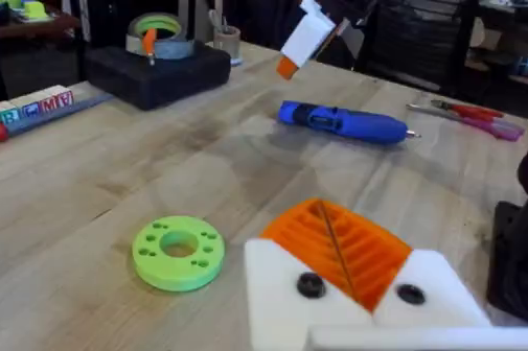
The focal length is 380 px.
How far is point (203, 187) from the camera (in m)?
0.483
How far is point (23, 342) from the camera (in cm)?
29.7
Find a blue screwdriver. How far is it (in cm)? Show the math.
Location: (374, 129)
Edge pixels: (279, 112), (420, 135)
Size in the image = sqrt((420 - 279)^2 + (135 - 112)^2) = 143 px
True size ≈ 24.6 cm
Depth = focal length * true size / size in the image = 380 * 24.6 / 143 = 65.4 cm
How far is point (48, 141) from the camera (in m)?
0.536
